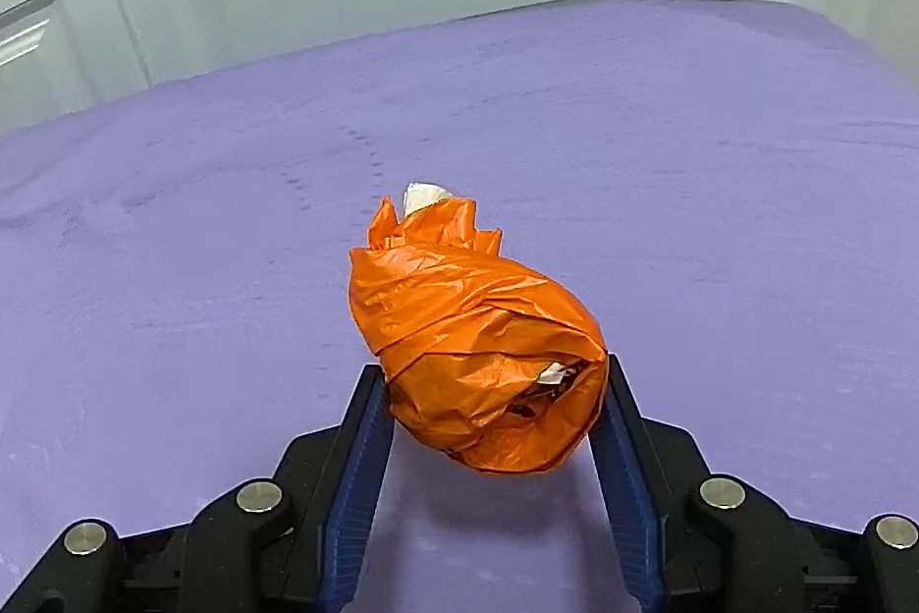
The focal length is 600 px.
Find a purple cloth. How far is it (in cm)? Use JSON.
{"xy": [95, 314], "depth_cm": 20.7}
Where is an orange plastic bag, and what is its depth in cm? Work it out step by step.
Position in the image: (460, 327)
Edge pixels: (368, 247), (576, 444)
Size in pixels = sqrt((576 - 368)**2 + (444 - 247)**2) = 286 px
Actual size ~ 5.3 cm
Depth = focal length * actual size / size in pixels = 600 * 5.3 / 286 = 11.1 cm
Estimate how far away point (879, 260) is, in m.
0.190
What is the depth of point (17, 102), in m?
0.475
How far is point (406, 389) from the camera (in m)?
0.106
